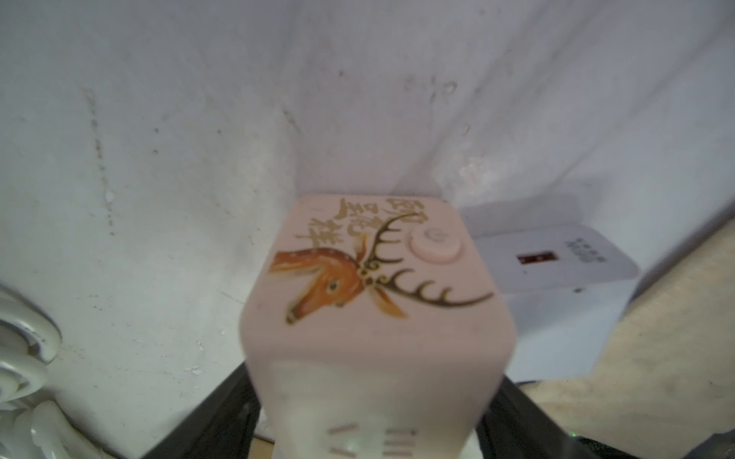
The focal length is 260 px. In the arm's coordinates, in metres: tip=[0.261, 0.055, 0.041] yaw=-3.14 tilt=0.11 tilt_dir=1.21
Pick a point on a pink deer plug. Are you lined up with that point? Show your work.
Pink deer plug: pixel (374, 286)
Going straight down, the gripper lands at: (367, 302)
Gap right in the image ≈ 0.002 m
Gap up in the image ≈ 0.051 m
Image right, in the arm's axes = (cos(yaw), sin(yaw)) = (cos(-3.14), sin(-3.14)) = (-1.000, -0.002)
Image up, in the arm's axes = (-sin(yaw), cos(yaw)) = (0.002, -1.000)
Move = gap right × image right + gap up × image up = 0.002 × (-1.000, -0.002) + 0.051 × (0.002, -1.000) = (-0.002, -0.051) m
New position = tip + move = (0.261, 0.055) + (-0.002, -0.051) = (0.259, 0.004) m
Length of the move = √((-0.002)² + (-0.051)²) = 0.051 m
Lined up (within 0.02 m)? 0.051 ≥ 0.02, so no
